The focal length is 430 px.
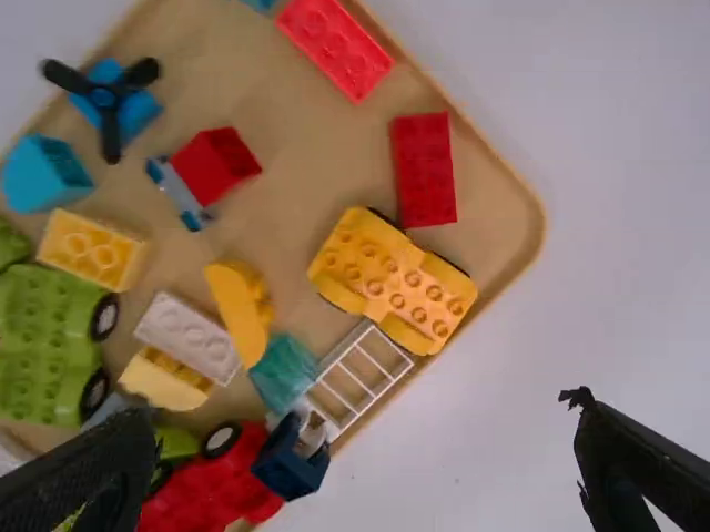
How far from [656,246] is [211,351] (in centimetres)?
30.3

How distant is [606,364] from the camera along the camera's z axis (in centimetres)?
30.6

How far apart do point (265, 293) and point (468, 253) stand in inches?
5.17

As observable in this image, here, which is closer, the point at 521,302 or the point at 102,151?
the point at 102,151

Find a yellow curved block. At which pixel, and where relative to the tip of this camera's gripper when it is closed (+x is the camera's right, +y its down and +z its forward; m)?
(240, 310), offset (-0.071, -0.011, 0.150)

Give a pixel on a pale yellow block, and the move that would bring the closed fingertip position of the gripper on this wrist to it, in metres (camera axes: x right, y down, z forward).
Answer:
(168,378), offset (-0.114, 0.028, 0.153)

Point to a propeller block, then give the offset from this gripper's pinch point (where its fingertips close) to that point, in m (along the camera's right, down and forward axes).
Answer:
(115, 99), offset (-0.133, -0.126, 0.134)

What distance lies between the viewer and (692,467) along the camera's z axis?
0.07m

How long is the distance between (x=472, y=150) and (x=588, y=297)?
0.428ft

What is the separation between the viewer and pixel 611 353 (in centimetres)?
30.4

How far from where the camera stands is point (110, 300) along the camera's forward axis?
0.842 feet

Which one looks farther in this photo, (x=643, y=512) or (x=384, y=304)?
(x=384, y=304)

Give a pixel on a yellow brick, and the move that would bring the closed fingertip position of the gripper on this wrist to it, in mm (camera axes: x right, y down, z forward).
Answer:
(92,249), offset (-153, -46, 146)

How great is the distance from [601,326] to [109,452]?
308 millimetres

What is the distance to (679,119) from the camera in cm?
28.1

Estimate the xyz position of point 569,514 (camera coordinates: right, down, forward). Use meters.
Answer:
(0.155, 0.185, 0.325)

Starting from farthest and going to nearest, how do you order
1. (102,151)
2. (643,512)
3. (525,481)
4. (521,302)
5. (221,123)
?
(525,481)
(521,302)
(221,123)
(102,151)
(643,512)

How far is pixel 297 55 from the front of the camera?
0.25 m

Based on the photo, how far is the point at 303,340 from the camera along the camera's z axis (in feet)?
0.93

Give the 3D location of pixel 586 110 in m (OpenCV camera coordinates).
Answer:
(0.142, -0.102, 0.275)

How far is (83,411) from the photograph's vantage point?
0.841 ft
